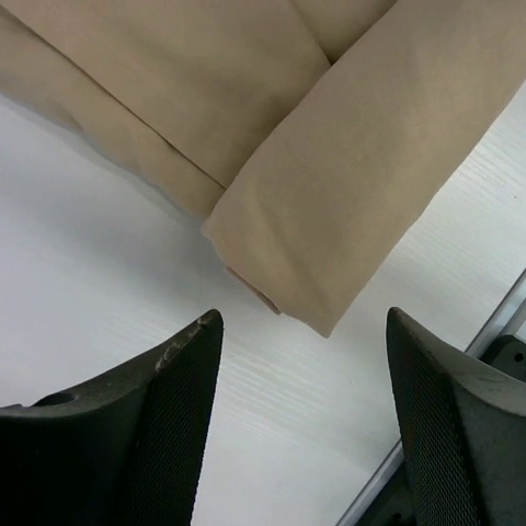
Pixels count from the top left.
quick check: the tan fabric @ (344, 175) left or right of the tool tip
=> Right.
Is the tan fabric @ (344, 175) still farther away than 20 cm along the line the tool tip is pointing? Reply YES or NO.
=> NO.
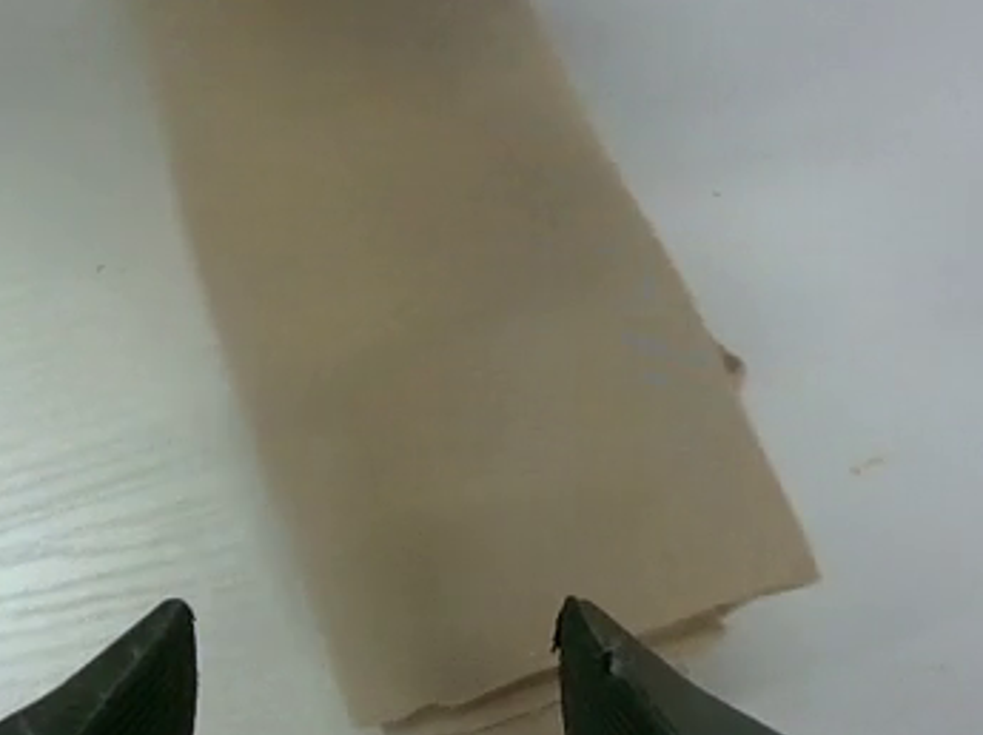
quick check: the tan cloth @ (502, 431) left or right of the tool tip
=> Right.
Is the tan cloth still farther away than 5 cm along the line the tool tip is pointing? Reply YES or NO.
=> YES.
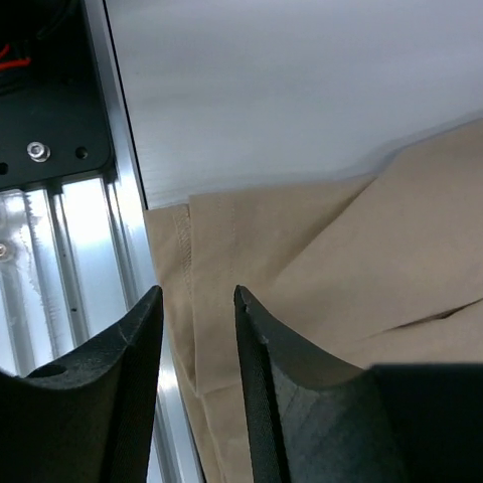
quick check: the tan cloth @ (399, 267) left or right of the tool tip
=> Right.
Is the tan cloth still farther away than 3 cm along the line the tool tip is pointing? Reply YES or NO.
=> YES.
